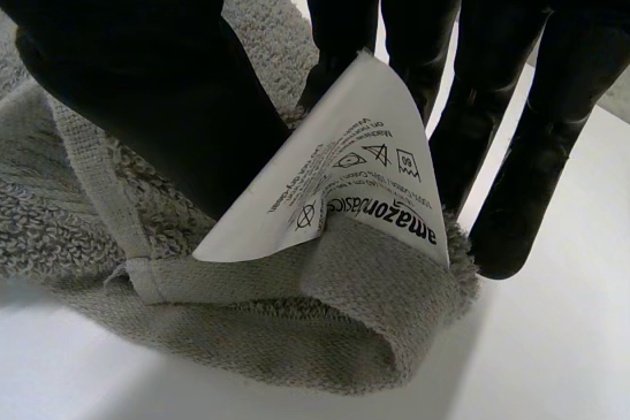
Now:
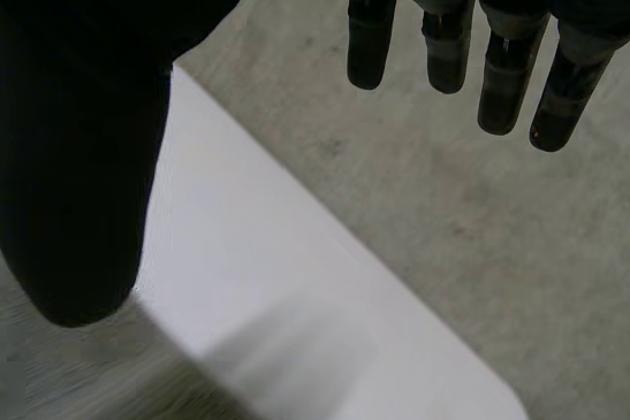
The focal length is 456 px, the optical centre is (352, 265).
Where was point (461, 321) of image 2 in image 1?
[617, 97]
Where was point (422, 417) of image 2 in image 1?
[604, 160]
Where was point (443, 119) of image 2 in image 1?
out of view
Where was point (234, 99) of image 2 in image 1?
out of view
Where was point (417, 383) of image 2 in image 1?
[589, 139]
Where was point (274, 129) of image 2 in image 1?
out of view
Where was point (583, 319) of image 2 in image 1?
out of view
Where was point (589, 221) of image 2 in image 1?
out of view
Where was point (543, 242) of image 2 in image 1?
out of view
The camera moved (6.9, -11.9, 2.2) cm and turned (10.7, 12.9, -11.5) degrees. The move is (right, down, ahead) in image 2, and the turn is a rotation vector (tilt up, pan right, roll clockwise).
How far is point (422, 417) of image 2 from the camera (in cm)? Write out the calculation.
In image 1: (604, 160)
Lens distortion: small
Corrected for the turn = (604, 160) rotated by (-10.7, -12.9, 11.5) degrees = (486, 289)
Shift in y = 289 − 417 = -128 px
Pixels from centre = 289 − 265 = 24 px
Depth = (focal length × move down − pixels from centre × move ahead) ÷ shift = (456 × (-11.9) − 24 × 2.2) ÷ (-128) = (-5426.4 − 52.8) ÷ (-128) = -5479.2 ÷ (-128) = 42.8 cm
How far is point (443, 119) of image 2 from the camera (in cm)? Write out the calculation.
In image 1: out of view, so can't triangulate
Depth ≈ 56.4 cm
